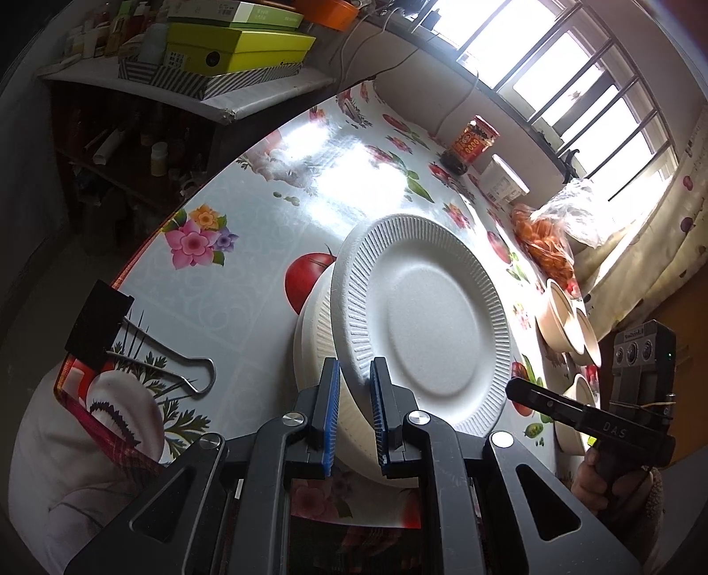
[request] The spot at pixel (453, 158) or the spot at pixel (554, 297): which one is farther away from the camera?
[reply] The spot at pixel (453, 158)
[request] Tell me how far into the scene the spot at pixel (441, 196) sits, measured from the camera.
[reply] 39.2 centimeters
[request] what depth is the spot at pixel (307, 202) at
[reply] 23.4 centimeters
